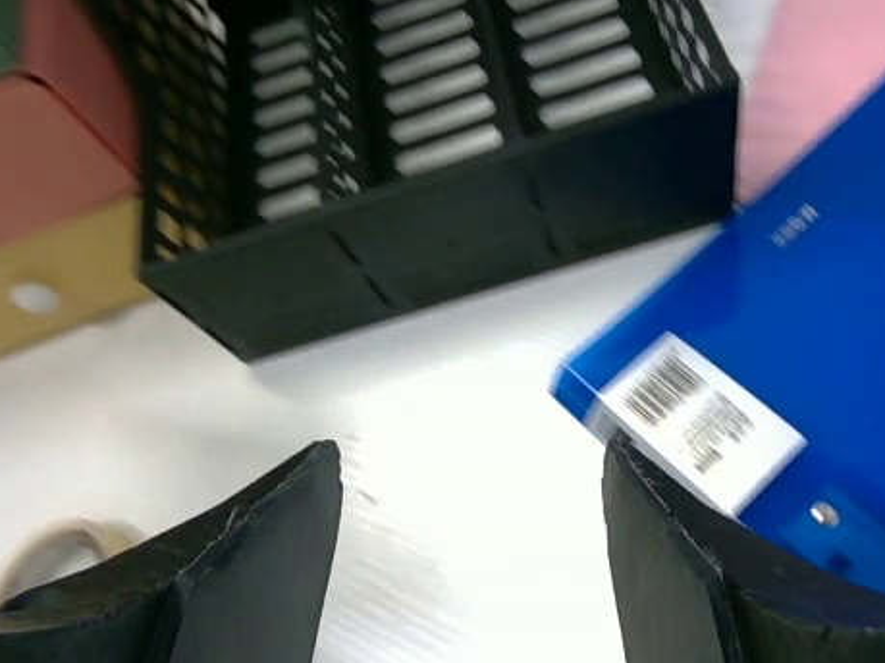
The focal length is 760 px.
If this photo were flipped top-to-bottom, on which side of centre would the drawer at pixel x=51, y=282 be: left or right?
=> left
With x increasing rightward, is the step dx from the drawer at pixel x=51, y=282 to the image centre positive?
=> yes
